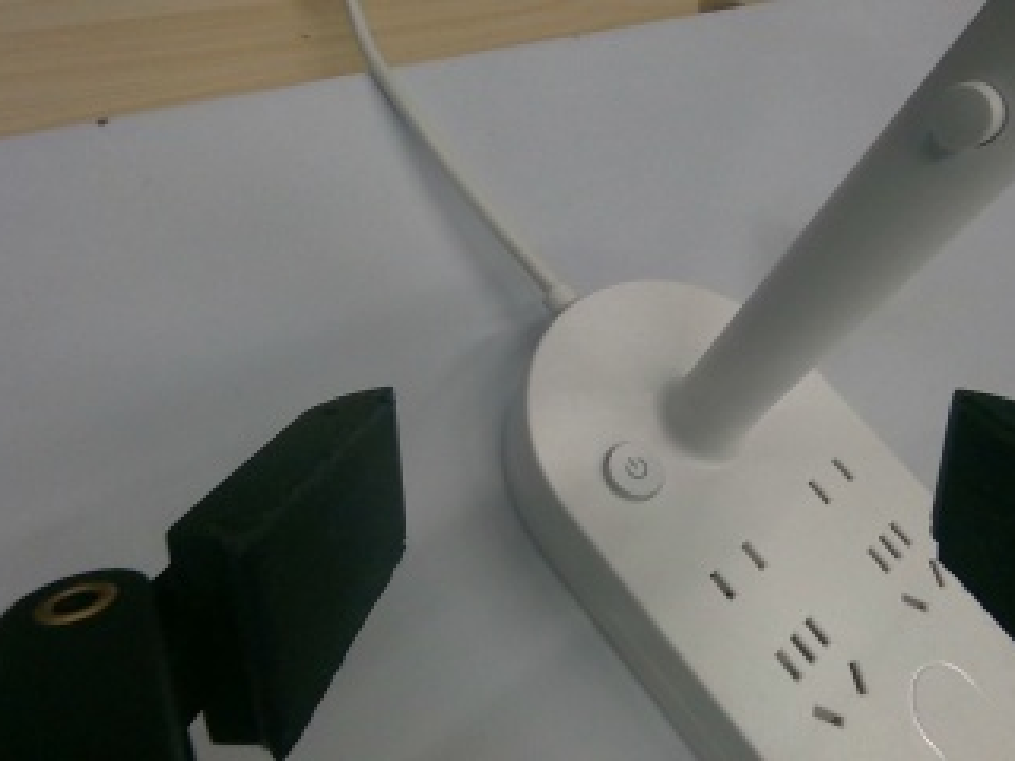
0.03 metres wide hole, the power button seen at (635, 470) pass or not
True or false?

true

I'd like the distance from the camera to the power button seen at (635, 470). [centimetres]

17.6 centimetres

